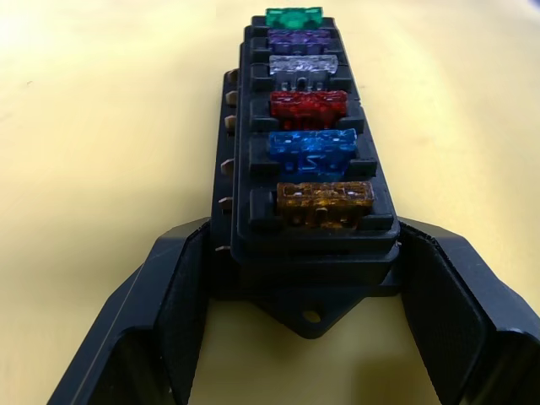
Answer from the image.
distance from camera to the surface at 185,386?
6.6cm.
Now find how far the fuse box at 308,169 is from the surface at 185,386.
5.4cm.
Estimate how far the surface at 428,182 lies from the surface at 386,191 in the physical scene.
4.3cm.
